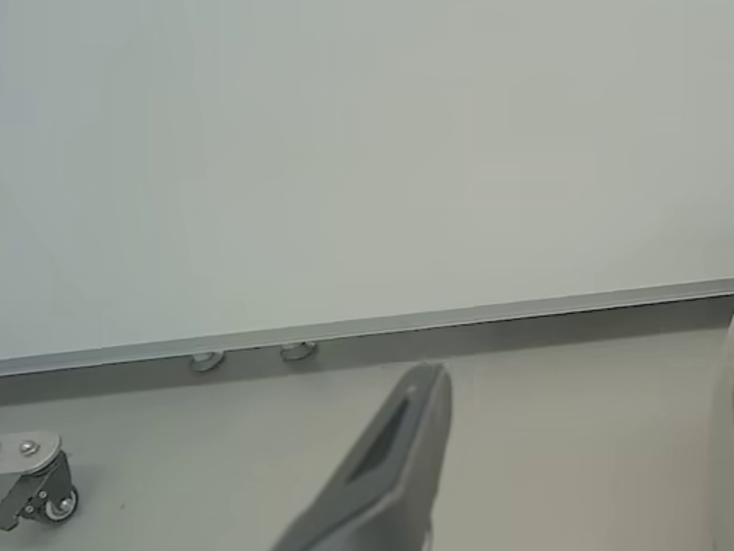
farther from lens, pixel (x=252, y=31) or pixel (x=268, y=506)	pixel (x=268, y=506)
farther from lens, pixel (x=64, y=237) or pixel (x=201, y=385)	pixel (x=201, y=385)
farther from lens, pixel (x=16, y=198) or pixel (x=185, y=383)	pixel (x=185, y=383)
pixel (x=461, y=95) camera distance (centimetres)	56.1
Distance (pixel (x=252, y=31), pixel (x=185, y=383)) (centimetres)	41.6
